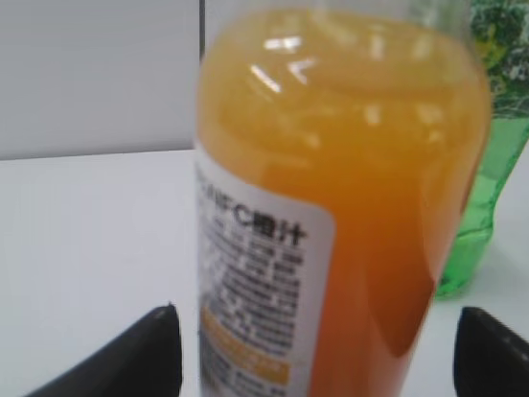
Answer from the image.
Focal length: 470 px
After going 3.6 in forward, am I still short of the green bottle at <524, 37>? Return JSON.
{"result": false}
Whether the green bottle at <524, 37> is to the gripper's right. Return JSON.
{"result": true}
